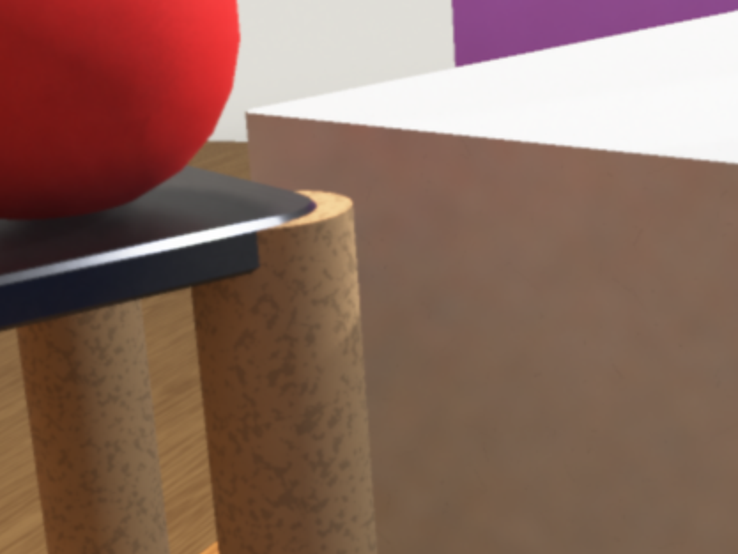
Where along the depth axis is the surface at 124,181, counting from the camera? 22.8 cm
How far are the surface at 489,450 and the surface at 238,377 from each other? 7.8 cm
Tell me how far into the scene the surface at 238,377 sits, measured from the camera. 23.7 cm
